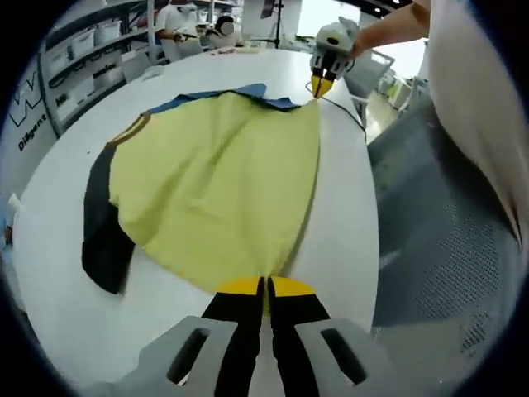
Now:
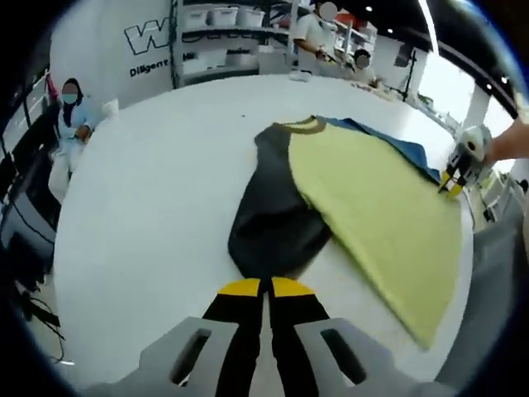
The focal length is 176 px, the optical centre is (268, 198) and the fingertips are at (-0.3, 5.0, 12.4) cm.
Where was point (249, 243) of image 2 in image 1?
[97, 262]
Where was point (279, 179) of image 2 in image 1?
[102, 196]
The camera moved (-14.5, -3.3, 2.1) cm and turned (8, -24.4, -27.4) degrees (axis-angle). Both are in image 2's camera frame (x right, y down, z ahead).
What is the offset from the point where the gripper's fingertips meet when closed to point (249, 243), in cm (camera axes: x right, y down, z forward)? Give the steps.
In image 1: (97, 262)
Lens distortion: too large to triangulate
Depth by eye ≈ 15.2 cm
Right of the camera = (x - centre x) × depth / focal length = (249 - 268) × 15.2 / 176 = -1.6 cm
Down from the camera = (y - centre y) × depth / focal length = (243 - 198) × 15.2 / 176 = 3.9 cm
From the fingertips = (right, down, depth) - fingertips = (-1.6, 3.9, 15.2) - (-0.3, 5.0, 12.4) = (-1.3, -1.1, 2.8) cm
If I closed now, would that point be between the fingertips? no
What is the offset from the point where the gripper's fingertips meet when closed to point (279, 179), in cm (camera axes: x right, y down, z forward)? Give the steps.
In image 1: (102, 196)
Lens distortion: too large to triangulate
Depth by eye ≈ 22.1 cm
Right of the camera = (x - centre x) × depth / focal length = (279 - 268) × 22.1 / 176 = 1.4 cm
Down from the camera = (y - centre y) × depth / focal length = (179 - 198) × 22.1 / 176 = -2.4 cm
From the fingertips = (right, down, depth) - fingertips = (1.4, -2.4, 22.1) - (-0.3, 5.0, 12.4) = (1.7, -7.4, 9.7) cm
If I closed now, would that point be between the fingertips? no
